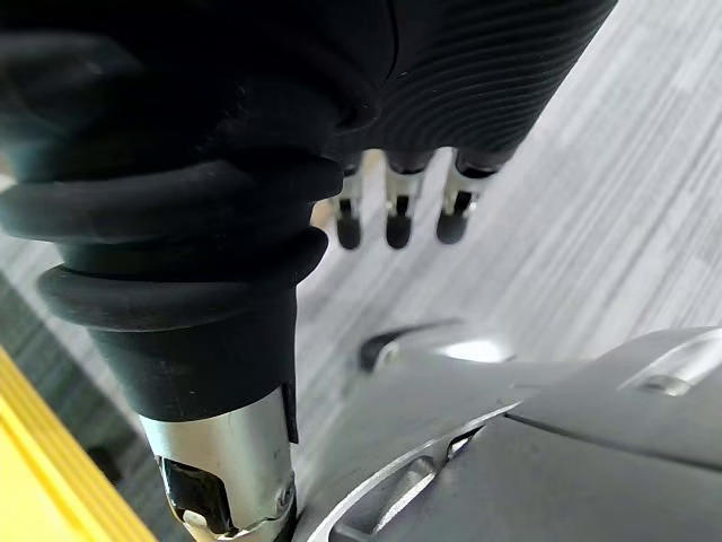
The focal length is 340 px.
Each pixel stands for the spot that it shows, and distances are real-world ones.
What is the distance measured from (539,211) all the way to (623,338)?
227 millimetres

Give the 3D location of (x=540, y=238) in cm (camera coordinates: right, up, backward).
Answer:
(30.2, 7.4, -54.7)

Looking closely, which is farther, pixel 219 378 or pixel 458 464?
pixel 458 464

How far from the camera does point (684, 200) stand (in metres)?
0.55

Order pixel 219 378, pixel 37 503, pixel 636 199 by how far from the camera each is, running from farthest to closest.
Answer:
pixel 636 199 → pixel 37 503 → pixel 219 378

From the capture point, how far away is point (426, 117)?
0.09m

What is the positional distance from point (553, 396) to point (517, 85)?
0.300 feet

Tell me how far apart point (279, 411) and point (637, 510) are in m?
0.08

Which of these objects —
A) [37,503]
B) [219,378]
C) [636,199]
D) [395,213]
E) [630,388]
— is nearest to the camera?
[219,378]

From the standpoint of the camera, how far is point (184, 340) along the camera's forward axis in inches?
2.39

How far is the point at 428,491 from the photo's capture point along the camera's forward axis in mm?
105

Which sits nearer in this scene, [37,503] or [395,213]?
[395,213]

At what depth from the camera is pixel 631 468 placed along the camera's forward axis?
0.240ft

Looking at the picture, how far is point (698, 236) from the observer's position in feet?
1.77

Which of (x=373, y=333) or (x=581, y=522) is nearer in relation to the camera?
(x=581, y=522)

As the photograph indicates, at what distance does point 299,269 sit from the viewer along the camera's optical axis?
2.62 inches

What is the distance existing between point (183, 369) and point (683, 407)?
11.6cm

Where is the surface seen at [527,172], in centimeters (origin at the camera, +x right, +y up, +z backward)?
(29.2, 18.9, -57.1)

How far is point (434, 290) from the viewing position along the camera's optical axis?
1.760 feet

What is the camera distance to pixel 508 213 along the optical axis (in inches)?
21.97

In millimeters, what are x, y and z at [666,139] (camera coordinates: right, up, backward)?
(533, 248, -572)

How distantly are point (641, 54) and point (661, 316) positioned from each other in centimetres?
47.8
